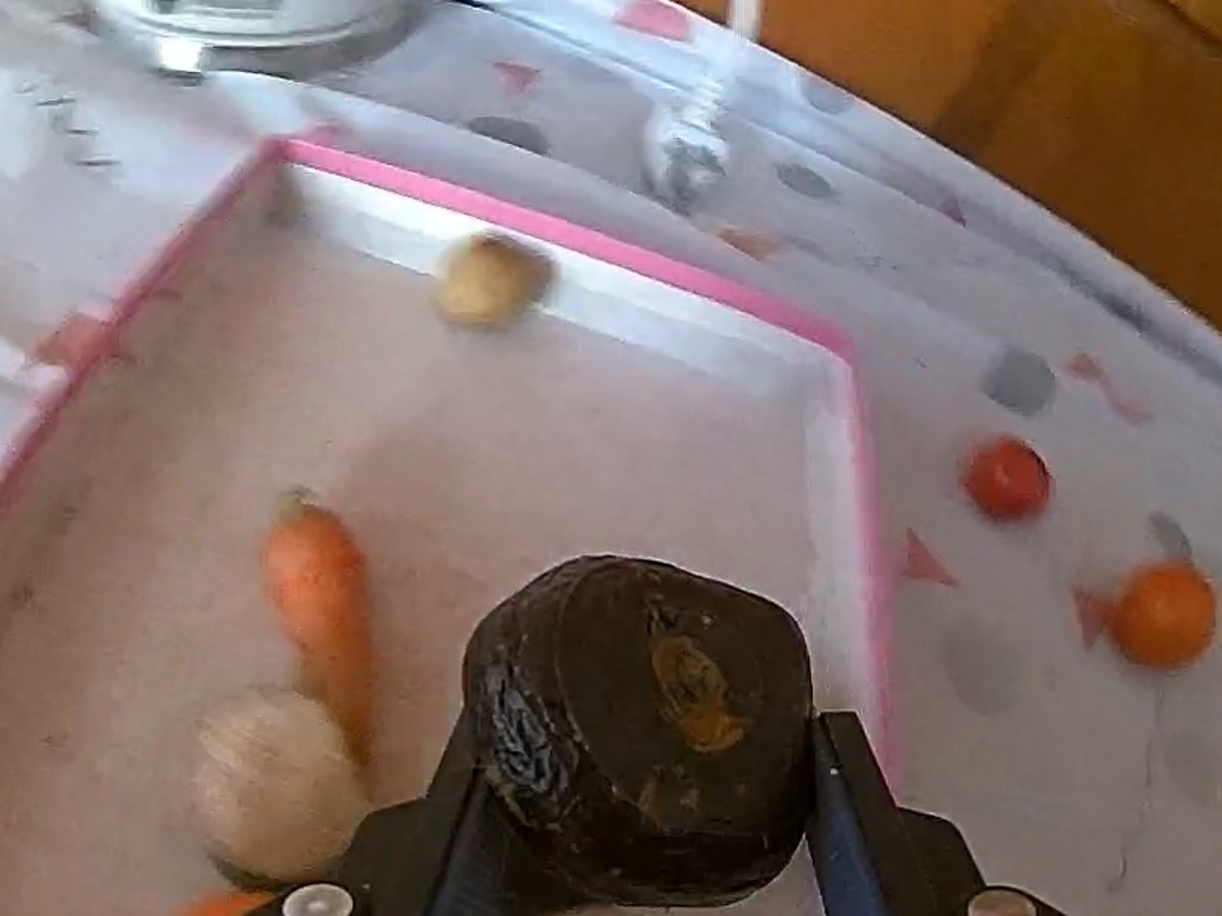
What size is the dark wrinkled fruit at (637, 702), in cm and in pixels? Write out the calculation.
Actual size ≈ 4.2 cm
Endpoints: (637, 559), (637, 903)
Size in pixels = 903 − 559 = 344 px
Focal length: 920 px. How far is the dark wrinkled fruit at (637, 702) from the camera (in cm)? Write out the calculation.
Depth = focal length × actual size ÷ size in pixels = 920 × 4.2 ÷ 344 = 11.2 cm
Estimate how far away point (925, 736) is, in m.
0.232
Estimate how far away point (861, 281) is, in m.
0.342
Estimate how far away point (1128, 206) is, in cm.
44.8
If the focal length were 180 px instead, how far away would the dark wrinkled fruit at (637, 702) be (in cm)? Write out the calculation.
Depth = focal length × actual size ÷ size in pixels = 180 × 4.2 ÷ 344 = 2.2 cm
